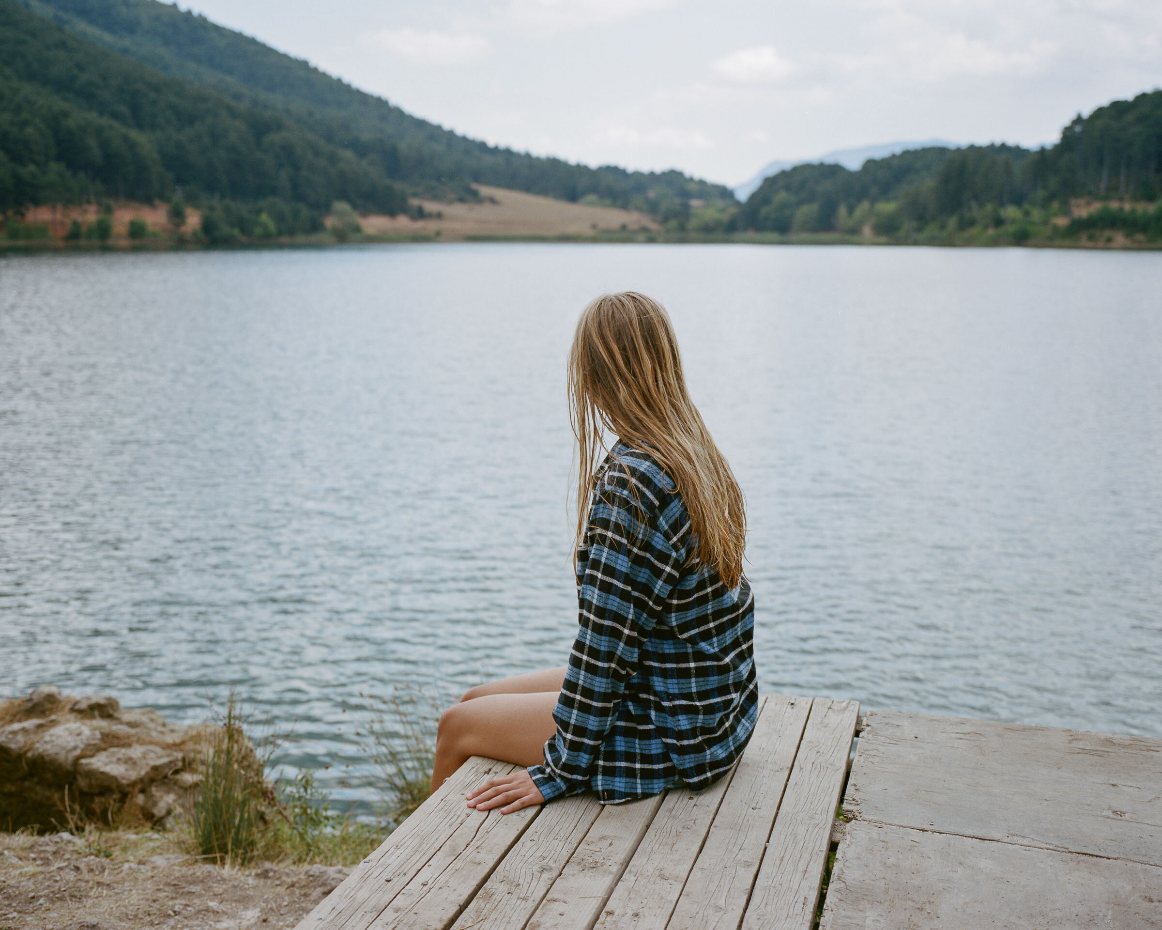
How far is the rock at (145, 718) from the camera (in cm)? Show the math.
Opposite edges: (118, 716), (165, 720)
Actual span ≈ 28.2 cm
Span in pixels = sqrt((165 - 118)^2 + (720 - 716)^2) = 47 px
Focal length ≈ 920 px
Depth = focal length * actual span / span in pixels = 920 * 28.2 / 47 = 552.0 cm
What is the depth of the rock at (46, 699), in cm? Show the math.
Opposite edges: (24, 711), (61, 691)
Actual span ≈ 24.1 cm
Span in pixels = sqrt((61 - 24)^2 + (711 - 691)^2) = 42 px
Depth = focal length * actual span / span in pixels = 920 * 24.1 / 42 = 527.9 cm
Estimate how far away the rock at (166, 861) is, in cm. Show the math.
Opposite edges: (146, 862), (185, 859)
Actual span ≈ 16.7 cm
Span in pixels = sqrt((185 - 146)^2 + (862 - 859)^2) = 39 px
Depth = focal length * actual span / span in pixels = 920 * 16.7 / 39 = 393.9 cm
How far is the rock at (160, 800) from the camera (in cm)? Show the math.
Opposite edges: (139, 800), (180, 800)
Actual span ≈ 21.7 cm
Span in pixels = 180 - 139 = 41 px
Depth = focal length * actual span / span in pixels = 920 * 21.7 / 41 = 486.9 cm
